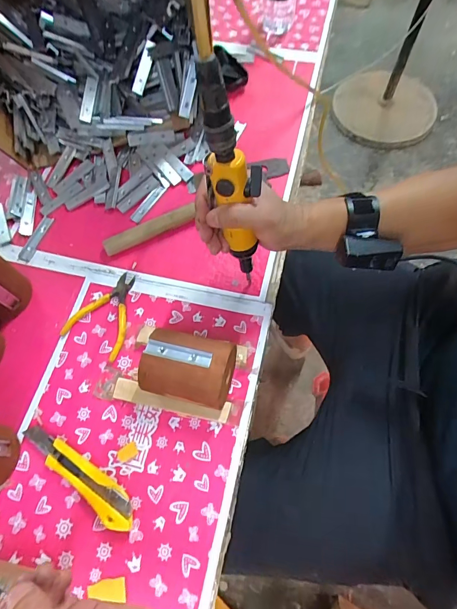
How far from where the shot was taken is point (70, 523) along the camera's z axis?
1.394 feet

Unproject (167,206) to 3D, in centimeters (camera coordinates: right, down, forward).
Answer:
(-10.1, -16.2, 60.3)

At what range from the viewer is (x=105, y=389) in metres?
0.485

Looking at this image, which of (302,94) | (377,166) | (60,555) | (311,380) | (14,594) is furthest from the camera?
(377,166)

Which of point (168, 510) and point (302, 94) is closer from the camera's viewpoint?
point (168, 510)

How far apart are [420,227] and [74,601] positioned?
489 mm

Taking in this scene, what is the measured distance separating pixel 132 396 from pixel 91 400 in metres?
0.058

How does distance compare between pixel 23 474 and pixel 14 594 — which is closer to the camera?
pixel 14 594

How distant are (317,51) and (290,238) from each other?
0.485m

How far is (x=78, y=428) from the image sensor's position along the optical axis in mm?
467

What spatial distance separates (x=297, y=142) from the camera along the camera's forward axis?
67.2cm

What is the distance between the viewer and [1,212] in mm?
593

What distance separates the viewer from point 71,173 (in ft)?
2.035

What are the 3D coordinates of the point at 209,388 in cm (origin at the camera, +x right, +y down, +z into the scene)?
(-2.1, 9.3, 40.7)

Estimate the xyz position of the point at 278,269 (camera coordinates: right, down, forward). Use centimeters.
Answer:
(7.2, -4.9, 52.1)

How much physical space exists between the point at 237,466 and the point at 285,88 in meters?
0.546

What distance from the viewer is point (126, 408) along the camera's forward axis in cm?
47.4

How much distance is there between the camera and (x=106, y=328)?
0.521 m

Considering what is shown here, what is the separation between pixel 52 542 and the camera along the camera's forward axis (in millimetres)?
418

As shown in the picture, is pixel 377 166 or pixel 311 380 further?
pixel 377 166

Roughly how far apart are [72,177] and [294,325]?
0.463 meters

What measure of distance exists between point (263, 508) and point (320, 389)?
60.2 centimetres

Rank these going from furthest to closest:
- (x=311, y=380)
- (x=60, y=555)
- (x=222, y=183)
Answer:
(x=311, y=380) > (x=60, y=555) > (x=222, y=183)
